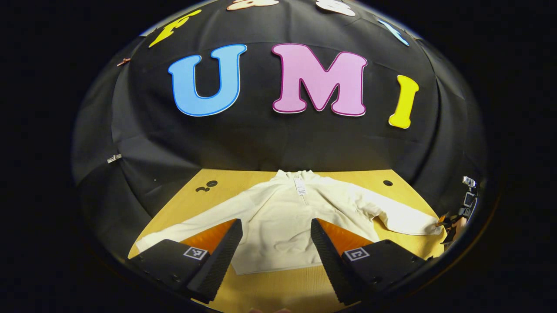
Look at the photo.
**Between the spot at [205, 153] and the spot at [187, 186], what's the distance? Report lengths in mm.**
That's roughly 208 mm.

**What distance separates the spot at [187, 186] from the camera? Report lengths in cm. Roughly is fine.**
56 cm.

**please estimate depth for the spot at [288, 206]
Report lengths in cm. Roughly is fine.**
The depth is 46 cm.

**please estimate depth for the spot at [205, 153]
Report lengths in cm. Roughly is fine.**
About 62 cm.

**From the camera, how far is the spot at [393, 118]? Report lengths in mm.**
Roughly 419 mm from the viewpoint.

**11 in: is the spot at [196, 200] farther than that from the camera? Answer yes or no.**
yes

